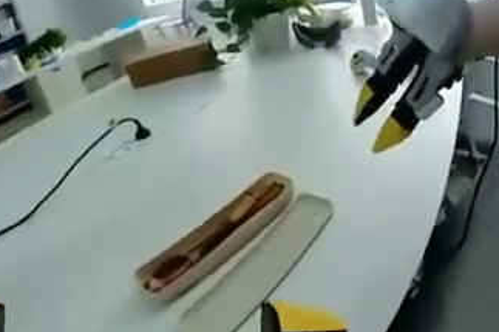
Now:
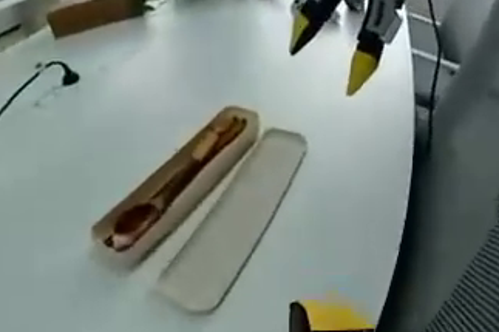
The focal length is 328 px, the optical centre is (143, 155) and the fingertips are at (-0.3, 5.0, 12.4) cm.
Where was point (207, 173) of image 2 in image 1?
[241, 233]
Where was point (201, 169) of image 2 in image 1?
[236, 228]
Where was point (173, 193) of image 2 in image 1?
[207, 248]
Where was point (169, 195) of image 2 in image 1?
[203, 249]
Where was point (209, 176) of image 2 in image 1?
[242, 235]
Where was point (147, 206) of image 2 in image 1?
[183, 257]
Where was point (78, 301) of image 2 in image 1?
out of view
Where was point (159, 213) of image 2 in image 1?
[192, 264]
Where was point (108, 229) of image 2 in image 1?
[148, 274]
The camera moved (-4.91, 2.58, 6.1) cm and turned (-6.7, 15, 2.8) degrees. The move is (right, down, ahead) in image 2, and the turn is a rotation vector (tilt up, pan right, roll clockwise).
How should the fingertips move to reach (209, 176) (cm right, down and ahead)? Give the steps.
Same point in image 1: (242, 235)
Lens distortion: too large to triangulate
Depth by eye ≈ 33.3 cm
Right of the camera = (x - centre x) * depth / focal length = (209 - 143) * 33.3 / 328 = 6.7 cm
Down from the camera = (y - centre y) * depth / focal length = (176 - 155) * 33.3 / 328 = 2.1 cm
Offset = (right, down, depth) - fingertips = (6.7, 2.1, 33.3) - (-0.3, 5.0, 12.4) = (7.0, -2.9, 20.9) cm
Would the fingertips close on that exact spot? no
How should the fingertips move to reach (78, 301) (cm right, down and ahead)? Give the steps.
Same point in image 1: out of view, so can't triangulate
Depth by eye ≈ 26.2 cm
Right of the camera ≈ -5.7 cm
Down from the camera ≈ 12.8 cm
Offset = (right, down, depth) - fingertips = (-5.7, 12.8, 26.2) - (-0.3, 5.0, 12.4) = (-5.4, 7.8, 13.8) cm
Would the fingertips close on that exact spot? no
